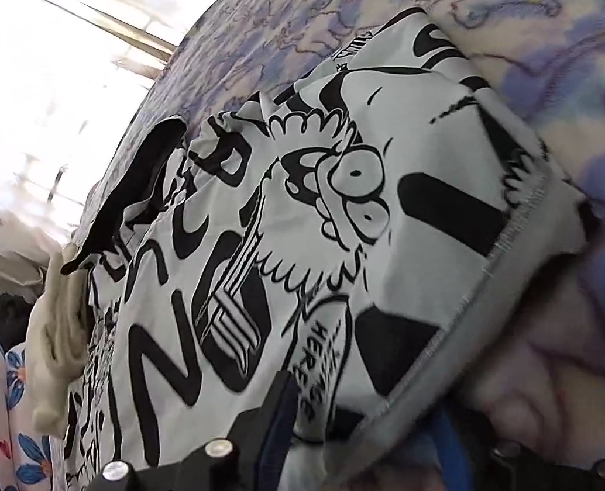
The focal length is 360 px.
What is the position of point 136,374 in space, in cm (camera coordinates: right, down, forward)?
(-11.6, 8.2, 21.4)

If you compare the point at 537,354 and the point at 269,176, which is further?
the point at 269,176

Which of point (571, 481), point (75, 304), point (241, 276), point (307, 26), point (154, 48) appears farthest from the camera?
point (154, 48)

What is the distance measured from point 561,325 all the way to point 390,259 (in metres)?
0.053

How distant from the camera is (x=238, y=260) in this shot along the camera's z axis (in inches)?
7.66

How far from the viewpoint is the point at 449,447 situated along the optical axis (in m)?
0.075

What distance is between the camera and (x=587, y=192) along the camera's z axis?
0.084 m

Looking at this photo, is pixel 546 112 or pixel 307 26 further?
pixel 307 26

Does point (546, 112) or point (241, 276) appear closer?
point (546, 112)

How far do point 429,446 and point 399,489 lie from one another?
0.062ft

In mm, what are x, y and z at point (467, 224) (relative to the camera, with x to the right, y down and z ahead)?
(42, -6, 85)

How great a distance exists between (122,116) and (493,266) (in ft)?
4.717

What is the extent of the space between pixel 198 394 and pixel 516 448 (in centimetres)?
15.8

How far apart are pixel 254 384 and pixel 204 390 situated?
0.042 m

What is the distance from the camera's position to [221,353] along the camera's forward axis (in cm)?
17.5

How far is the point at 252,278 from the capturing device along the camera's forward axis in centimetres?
17.8

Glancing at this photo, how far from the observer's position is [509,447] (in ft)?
0.208

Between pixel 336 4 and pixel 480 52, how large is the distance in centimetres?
20.7

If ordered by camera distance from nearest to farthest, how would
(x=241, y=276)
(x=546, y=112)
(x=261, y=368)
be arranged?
(x=546, y=112) → (x=261, y=368) → (x=241, y=276)

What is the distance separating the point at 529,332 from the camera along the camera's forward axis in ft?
0.278

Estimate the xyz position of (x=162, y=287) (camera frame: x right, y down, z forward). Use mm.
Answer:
(-100, 28, 241)

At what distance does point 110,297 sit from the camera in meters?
0.392

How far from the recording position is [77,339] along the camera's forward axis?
462mm
